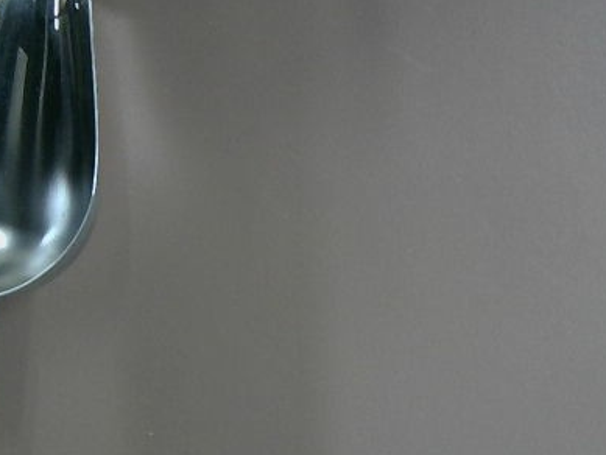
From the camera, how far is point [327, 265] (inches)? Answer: about 13.3 inches
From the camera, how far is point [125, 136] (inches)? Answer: about 13.6 inches
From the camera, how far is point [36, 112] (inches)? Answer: about 13.4 inches
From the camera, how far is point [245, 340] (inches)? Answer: about 13.6 inches
